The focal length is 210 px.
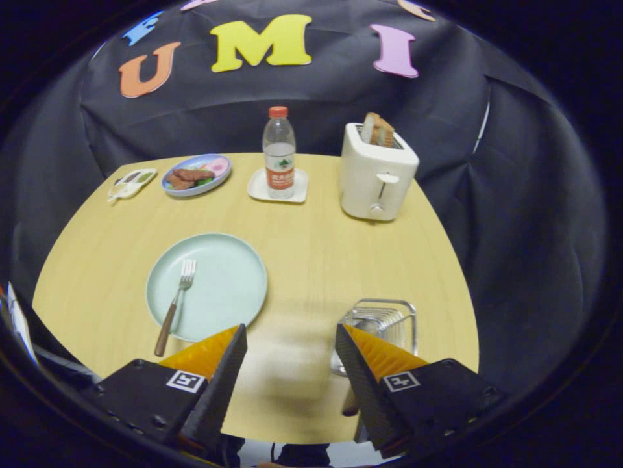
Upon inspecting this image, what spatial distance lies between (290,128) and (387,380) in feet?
1.385

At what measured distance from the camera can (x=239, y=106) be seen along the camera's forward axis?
1.976 ft

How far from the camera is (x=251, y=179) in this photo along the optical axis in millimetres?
518

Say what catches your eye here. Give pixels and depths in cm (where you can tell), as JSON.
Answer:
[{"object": "fork", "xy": [176, 303], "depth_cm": 26.3}, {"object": "wire cutlery holder", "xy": [383, 322]}, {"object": "plate", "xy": [223, 285], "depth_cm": 30.4}]

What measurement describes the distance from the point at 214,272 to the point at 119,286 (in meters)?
0.219

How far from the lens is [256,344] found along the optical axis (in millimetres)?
245

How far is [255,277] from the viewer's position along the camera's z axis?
0.315 m

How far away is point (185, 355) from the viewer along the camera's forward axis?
0.081m

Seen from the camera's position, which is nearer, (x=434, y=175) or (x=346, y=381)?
(x=346, y=381)

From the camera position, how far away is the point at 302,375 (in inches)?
8.58

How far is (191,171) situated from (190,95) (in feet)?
1.426

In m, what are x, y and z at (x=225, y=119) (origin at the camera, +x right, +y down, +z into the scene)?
(-0.318, -0.508, 0.638)

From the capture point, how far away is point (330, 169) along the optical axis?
23.56 inches

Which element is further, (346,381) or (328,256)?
(328,256)

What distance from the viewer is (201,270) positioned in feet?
1.041

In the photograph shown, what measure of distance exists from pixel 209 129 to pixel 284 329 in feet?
2.721

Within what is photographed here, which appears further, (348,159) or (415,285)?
(348,159)

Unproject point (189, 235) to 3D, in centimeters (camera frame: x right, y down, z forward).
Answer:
(-24.9, 0.3, 37.7)
